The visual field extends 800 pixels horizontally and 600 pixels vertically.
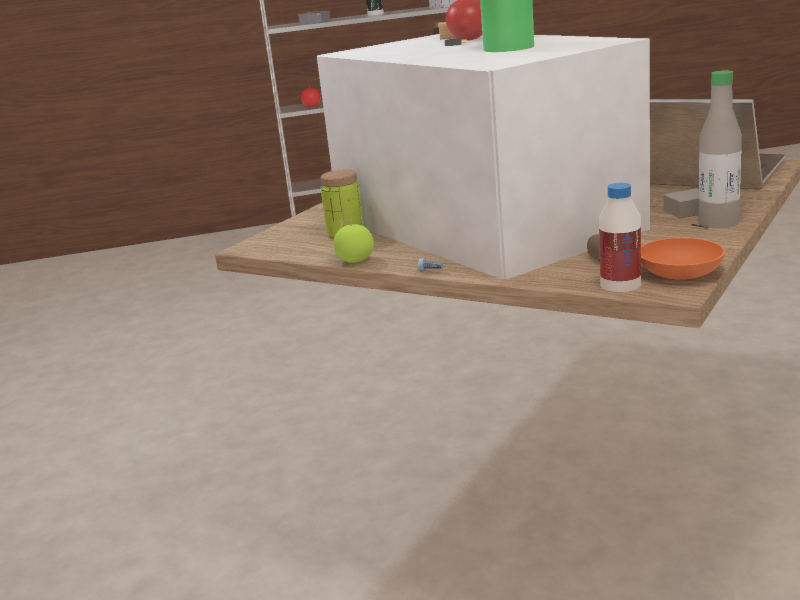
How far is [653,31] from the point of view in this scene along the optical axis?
4.066m

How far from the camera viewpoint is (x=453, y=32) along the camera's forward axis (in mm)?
1542

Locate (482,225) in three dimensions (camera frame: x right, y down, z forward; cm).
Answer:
(11.7, -10.6, 131.0)

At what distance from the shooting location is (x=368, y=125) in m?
1.496

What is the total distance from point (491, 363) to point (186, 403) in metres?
0.830

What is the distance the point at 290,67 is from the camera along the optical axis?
3820 mm

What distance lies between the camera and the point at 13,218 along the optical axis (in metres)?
3.813

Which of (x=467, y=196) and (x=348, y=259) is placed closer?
(x=467, y=196)

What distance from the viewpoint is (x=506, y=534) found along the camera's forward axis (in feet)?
5.918

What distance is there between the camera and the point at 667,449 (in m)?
2.028

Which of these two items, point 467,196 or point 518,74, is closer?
point 518,74

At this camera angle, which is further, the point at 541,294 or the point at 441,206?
the point at 441,206

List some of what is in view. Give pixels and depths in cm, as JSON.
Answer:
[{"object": "jar", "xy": [341, 200], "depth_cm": 153.1}]

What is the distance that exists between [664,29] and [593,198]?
9.960ft

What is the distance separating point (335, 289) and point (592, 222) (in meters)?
1.882

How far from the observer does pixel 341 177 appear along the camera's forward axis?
1.522m

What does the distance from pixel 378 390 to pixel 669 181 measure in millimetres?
1049

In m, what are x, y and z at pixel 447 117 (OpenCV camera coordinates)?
(0.067, -0.258, 1.307)
